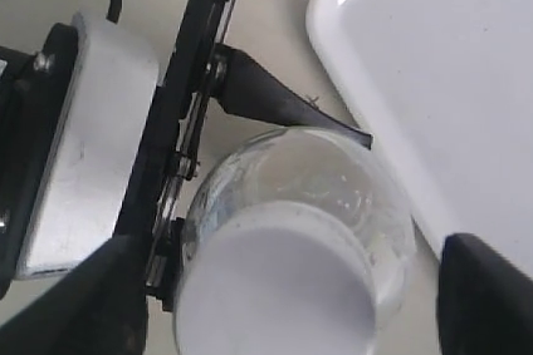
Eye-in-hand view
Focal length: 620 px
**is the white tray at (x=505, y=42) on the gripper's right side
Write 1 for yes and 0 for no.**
1

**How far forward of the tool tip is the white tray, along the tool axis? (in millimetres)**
About 223 mm

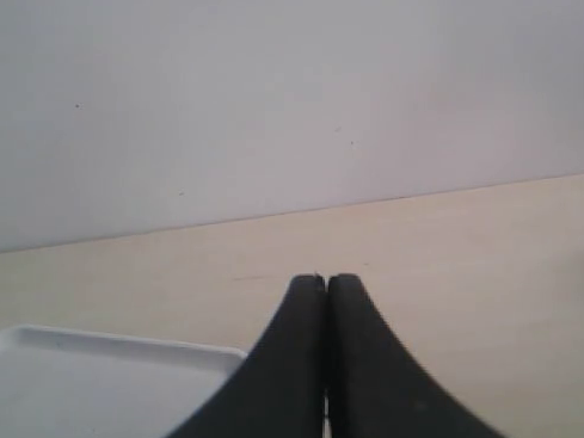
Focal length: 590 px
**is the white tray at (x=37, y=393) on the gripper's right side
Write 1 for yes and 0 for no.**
0

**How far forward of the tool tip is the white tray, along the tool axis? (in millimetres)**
About 259 mm

